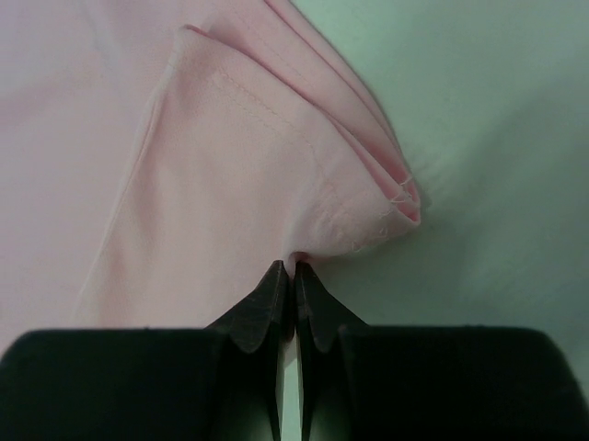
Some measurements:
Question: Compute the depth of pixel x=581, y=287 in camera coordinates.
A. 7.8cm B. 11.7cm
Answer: B

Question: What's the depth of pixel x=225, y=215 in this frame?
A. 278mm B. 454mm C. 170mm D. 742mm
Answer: C

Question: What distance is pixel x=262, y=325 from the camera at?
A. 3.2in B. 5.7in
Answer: A

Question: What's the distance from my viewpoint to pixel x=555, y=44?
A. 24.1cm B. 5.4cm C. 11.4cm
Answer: C

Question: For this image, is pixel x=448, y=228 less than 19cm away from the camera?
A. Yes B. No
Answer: A

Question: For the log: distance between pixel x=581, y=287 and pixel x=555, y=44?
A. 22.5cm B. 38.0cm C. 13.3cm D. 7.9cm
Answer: D

